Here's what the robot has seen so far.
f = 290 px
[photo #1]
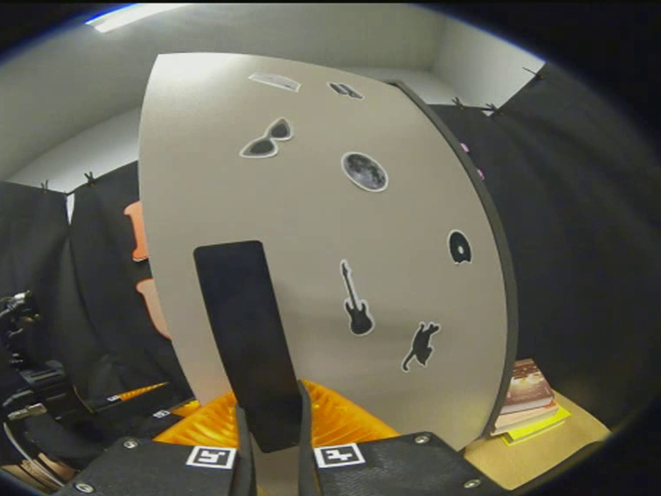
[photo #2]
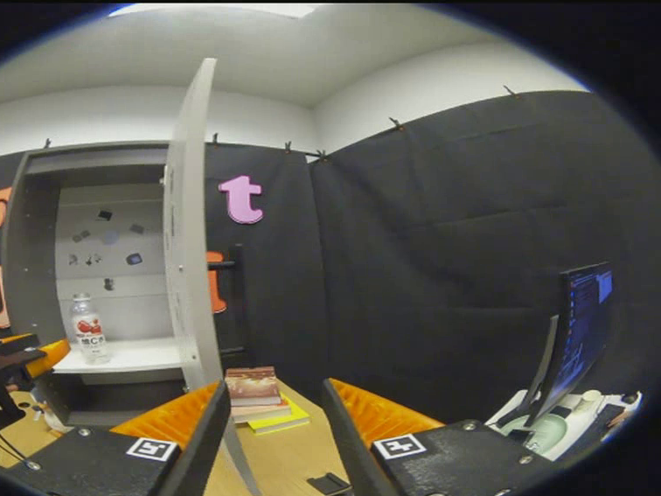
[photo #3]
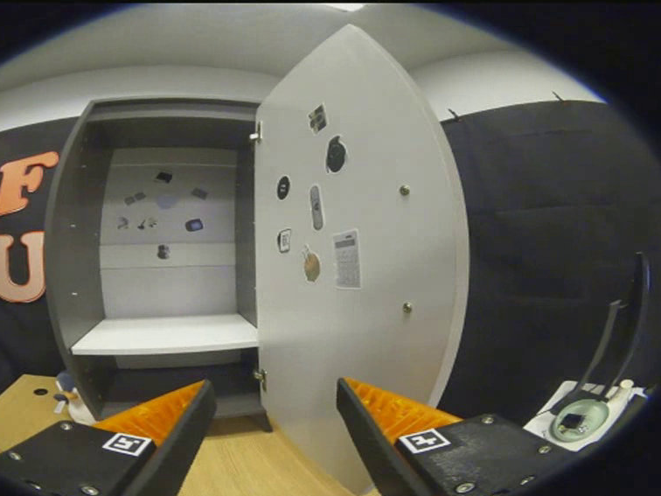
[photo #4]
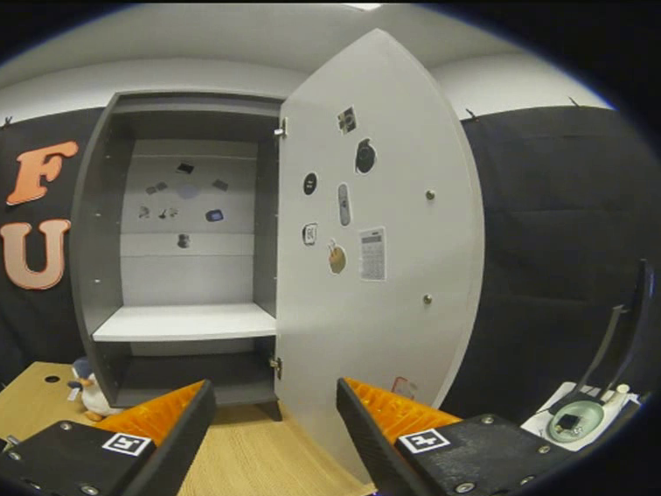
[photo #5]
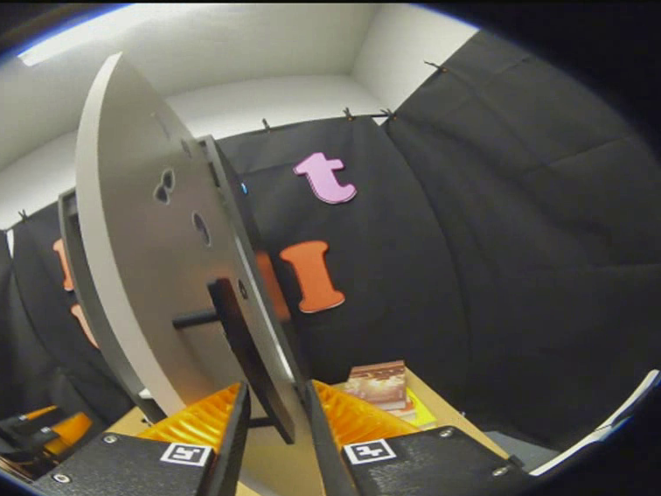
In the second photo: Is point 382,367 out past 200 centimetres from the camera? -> no
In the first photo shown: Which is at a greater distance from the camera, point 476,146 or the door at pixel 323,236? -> point 476,146
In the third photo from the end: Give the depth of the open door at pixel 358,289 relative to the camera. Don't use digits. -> twenty-three centimetres
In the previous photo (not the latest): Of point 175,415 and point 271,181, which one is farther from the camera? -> point 271,181
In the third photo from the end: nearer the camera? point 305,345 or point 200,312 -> point 305,345
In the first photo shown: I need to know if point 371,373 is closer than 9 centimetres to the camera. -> no
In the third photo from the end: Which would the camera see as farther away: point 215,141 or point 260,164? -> point 215,141
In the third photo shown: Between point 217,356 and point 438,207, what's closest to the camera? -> point 438,207
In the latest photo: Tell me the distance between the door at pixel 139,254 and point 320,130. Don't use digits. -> one hundred nine centimetres
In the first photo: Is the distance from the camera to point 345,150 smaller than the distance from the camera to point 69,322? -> yes
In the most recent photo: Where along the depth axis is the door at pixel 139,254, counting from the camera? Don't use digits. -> thirteen centimetres
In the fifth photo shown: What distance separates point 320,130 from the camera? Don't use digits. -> one hundred six centimetres
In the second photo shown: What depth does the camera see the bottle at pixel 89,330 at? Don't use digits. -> forty-eight centimetres
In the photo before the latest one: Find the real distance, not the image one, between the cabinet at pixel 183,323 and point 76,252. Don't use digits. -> twenty-nine centimetres
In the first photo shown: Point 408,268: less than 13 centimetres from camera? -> no
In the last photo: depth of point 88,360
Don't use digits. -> sixty-three centimetres
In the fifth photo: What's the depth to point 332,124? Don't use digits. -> one hundred eight centimetres
